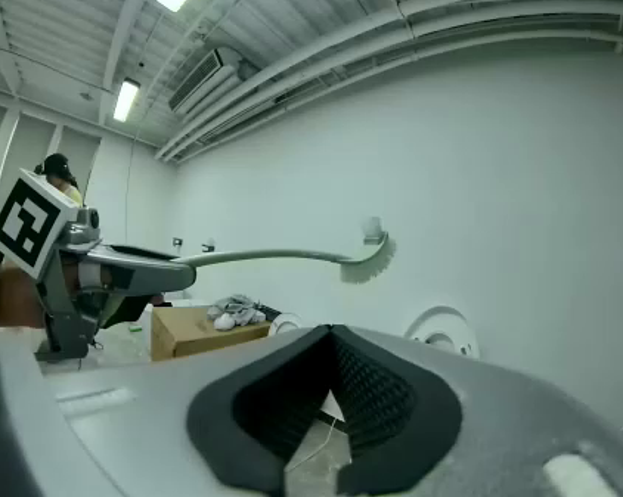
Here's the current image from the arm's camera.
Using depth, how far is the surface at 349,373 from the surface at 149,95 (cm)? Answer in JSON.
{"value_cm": 343.3}
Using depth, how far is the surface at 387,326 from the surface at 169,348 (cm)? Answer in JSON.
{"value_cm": 122.4}
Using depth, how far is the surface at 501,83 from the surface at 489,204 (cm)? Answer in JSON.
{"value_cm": 73.8}
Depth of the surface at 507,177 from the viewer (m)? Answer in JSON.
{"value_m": 0.808}
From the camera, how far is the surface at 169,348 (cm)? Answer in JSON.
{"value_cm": 113.7}
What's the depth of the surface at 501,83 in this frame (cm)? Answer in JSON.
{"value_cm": 78.4}
